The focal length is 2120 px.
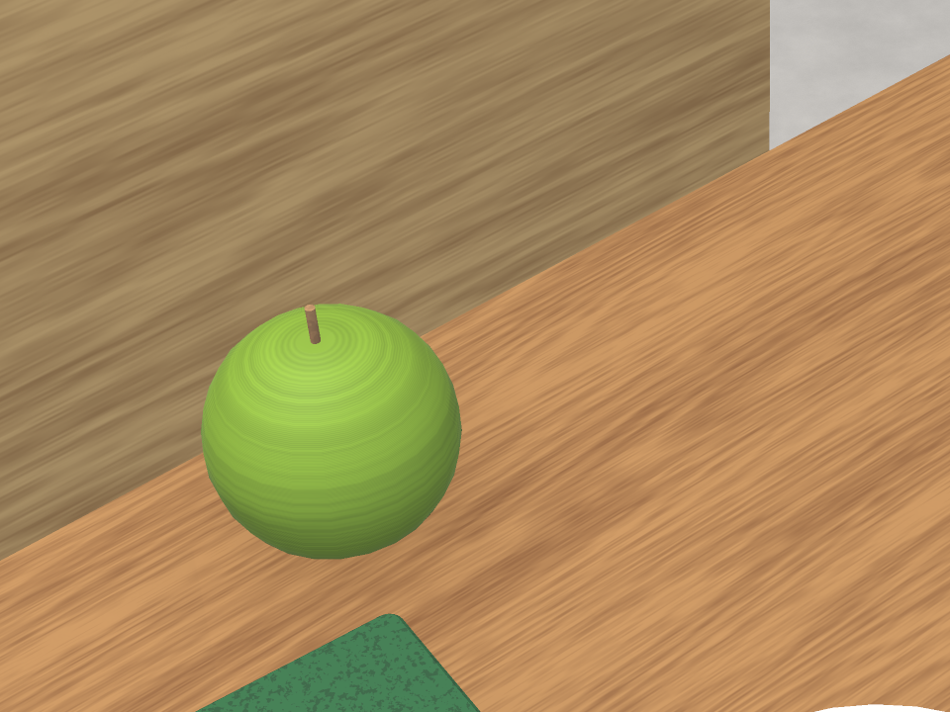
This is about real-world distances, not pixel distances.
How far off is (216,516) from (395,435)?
0.238ft

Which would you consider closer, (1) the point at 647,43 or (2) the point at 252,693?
(2) the point at 252,693

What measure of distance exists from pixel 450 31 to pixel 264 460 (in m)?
0.487

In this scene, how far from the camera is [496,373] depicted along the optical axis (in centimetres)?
57.7

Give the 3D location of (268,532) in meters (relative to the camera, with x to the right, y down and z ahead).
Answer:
(-0.049, 0.042, 0.505)

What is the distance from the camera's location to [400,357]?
503 mm

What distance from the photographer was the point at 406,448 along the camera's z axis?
0.496 m

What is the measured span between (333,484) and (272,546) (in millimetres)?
36

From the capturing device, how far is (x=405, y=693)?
0.441 metres

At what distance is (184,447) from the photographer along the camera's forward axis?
979 mm

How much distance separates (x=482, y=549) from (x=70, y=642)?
0.339 ft

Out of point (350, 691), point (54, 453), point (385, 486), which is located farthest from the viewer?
point (54, 453)

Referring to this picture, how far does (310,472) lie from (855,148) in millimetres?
232

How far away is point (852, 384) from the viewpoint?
1.841 feet

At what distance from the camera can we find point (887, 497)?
1.734ft

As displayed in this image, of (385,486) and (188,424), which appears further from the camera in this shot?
(188,424)

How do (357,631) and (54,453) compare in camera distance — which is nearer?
(357,631)

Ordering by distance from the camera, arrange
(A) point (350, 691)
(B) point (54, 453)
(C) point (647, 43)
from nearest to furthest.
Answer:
(A) point (350, 691) → (B) point (54, 453) → (C) point (647, 43)

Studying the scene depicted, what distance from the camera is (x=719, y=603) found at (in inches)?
19.95

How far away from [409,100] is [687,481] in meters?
0.448

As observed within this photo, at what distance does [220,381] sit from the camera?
0.508 meters

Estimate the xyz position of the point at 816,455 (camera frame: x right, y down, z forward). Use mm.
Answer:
(88, 25, 542)

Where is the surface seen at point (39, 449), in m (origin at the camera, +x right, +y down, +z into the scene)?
(-0.191, 0.041, 0.926)
